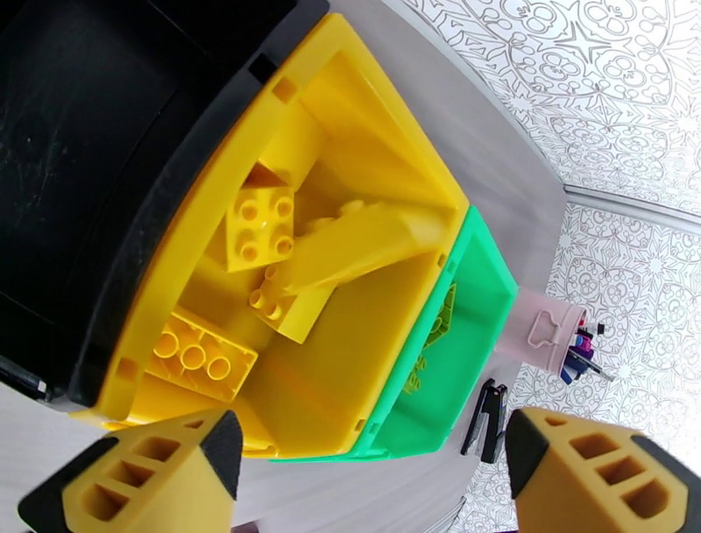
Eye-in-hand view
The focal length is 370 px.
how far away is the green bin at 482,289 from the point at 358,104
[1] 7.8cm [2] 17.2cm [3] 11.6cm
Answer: 2
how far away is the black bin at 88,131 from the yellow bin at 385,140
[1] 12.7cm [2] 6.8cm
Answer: 1
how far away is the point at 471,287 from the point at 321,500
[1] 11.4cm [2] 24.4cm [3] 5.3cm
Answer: 2
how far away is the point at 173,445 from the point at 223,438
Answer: 1.5cm
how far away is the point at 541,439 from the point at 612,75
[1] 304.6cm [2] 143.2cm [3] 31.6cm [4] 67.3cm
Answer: 3
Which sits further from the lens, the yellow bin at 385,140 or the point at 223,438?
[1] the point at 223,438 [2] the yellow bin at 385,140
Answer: 2
